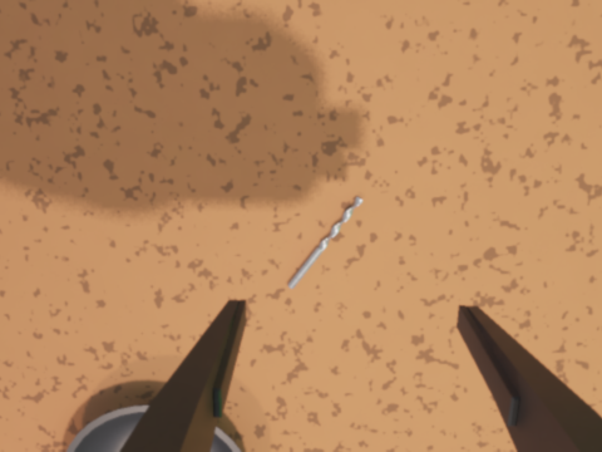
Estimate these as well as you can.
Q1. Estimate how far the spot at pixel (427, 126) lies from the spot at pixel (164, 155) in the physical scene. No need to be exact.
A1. Roughly 0.11 m in a straight line.

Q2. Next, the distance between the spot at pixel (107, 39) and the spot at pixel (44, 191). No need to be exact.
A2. Somewhere around 0.07 m.

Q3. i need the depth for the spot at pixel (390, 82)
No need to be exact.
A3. 0.22 m, roughly.

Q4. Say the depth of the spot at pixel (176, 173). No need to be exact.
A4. Close to 0.23 m.

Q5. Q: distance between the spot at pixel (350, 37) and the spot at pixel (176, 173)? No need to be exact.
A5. About 0.09 m apart.

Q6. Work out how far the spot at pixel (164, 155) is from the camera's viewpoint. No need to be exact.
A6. 0.23 m.

